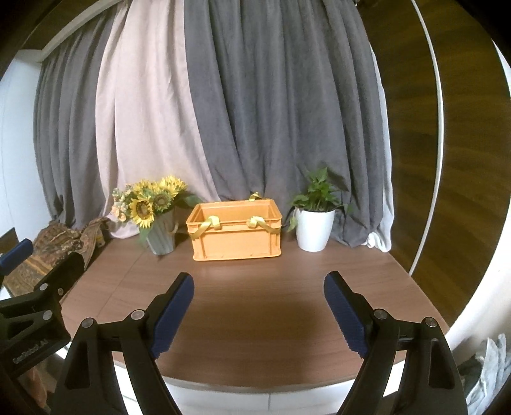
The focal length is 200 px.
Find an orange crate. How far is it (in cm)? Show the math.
Location: (240, 229)
Opposite edges: (189, 233), (281, 227)
Span in pixels = sqrt((281 - 189)**2 + (233 - 227)**2) = 92 px
Physical span ~ 27.8 cm
Depth = focal length * physical span / span in pixels = 200 * 27.8 / 92 = 60.4 cm
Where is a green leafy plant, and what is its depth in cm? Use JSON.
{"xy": [320, 198], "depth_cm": 60.4}
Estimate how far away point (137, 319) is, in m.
0.06
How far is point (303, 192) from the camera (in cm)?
78.4
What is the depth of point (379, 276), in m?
0.51
